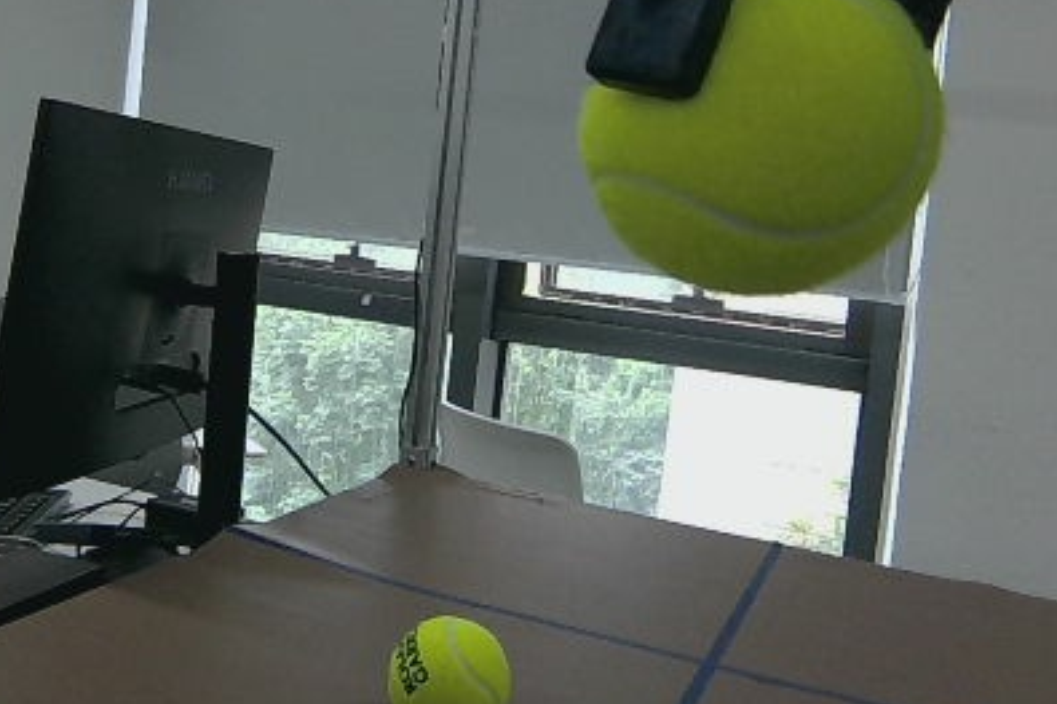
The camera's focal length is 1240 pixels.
If the frame were rotated by one half-turn, where would the dark monitor sit relative to the ball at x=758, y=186, right or left?

right

A shout from the camera bounces off each object. Which of the dark monitor or the ball sends its echo back slower?

the dark monitor

Assuming x increases rightward, does the dark monitor have a smaller x-coordinate than the image's centre pixel?

yes

In a nearest-first ordering of the dark monitor and the ball by distance from the camera, would placing the ball second be correct or wrong?

wrong

Does the ball fall inside the left half of the frame?

no

